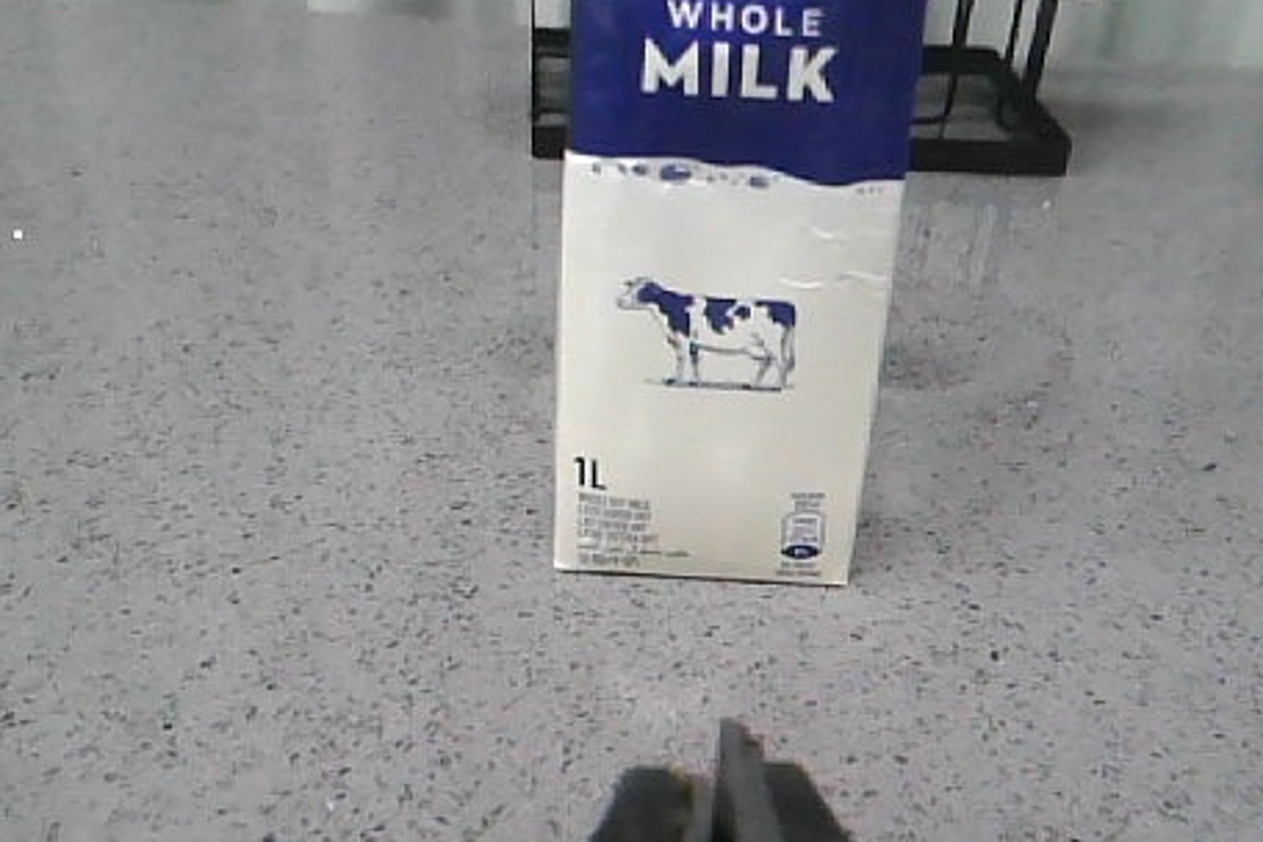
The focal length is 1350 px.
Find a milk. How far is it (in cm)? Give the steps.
Pixel: (724, 275)
Opposite edges: (561, 249), (893, 264)
Size in the image = √((893 - 561)² + (264 - 249)²) = 332 px
Physical size ≈ 7.0 cm
Distance from the camera = focal length × physical size / size in the image = 1350 × 7.0 / 332 = 28.5 cm
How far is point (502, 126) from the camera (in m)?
0.590
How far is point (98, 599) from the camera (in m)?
0.321
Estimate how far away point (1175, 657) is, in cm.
33.1
